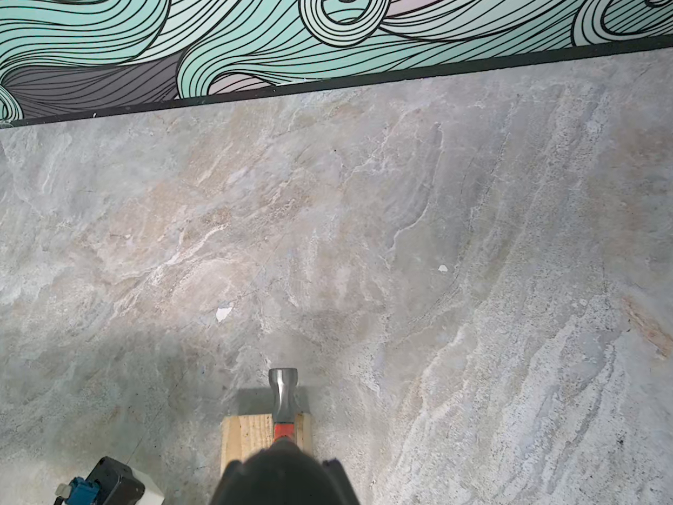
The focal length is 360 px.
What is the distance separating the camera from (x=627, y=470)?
327 mm

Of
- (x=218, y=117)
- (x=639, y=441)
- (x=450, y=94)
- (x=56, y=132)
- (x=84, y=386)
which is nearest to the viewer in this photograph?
(x=639, y=441)

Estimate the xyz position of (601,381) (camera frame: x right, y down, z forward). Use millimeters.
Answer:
(226, 107, 354)

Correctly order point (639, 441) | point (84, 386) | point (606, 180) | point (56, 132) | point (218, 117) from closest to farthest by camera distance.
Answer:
1. point (639, 441)
2. point (84, 386)
3. point (606, 180)
4. point (218, 117)
5. point (56, 132)

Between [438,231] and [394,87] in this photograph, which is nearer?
[438,231]

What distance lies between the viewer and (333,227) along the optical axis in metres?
0.441

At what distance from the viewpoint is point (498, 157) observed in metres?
0.457

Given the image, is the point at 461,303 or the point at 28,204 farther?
the point at 28,204

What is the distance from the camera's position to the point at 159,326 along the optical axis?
40.8 cm

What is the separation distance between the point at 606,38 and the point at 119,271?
678 millimetres

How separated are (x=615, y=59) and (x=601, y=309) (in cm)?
29.0

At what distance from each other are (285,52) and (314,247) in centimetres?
28.4

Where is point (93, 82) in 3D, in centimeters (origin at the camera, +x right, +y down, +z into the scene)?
(-40.8, -26.6, 56.6)

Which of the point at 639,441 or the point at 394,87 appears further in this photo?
the point at 394,87

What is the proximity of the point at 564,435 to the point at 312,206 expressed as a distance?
0.320 meters

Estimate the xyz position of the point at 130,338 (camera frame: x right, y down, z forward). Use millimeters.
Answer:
(-252, 98, 405)

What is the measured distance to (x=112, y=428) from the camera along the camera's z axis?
1.192ft

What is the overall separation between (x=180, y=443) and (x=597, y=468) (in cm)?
37.4

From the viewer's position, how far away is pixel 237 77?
563 millimetres

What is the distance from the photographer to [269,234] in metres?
0.446

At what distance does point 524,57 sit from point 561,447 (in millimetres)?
442

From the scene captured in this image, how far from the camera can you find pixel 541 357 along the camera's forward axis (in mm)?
366

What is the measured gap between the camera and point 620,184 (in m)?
0.428
